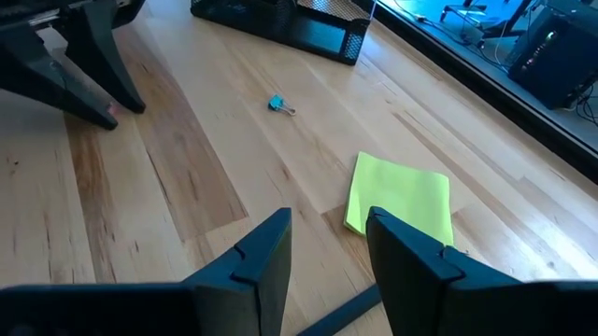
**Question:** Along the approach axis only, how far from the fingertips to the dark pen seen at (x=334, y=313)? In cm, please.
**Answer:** 3.3 centimeters along the approach axis.

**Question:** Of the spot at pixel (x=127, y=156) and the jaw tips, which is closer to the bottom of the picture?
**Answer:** The jaw tips are nearer the bottom of the picture than the spot at pixel (x=127, y=156).

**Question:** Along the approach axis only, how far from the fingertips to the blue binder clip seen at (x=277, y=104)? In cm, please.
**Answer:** 18.0 centimeters along the approach axis.

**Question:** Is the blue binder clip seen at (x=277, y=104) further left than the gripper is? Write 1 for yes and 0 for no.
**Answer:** 1

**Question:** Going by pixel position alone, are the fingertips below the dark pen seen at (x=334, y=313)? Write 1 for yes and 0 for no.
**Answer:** 0.

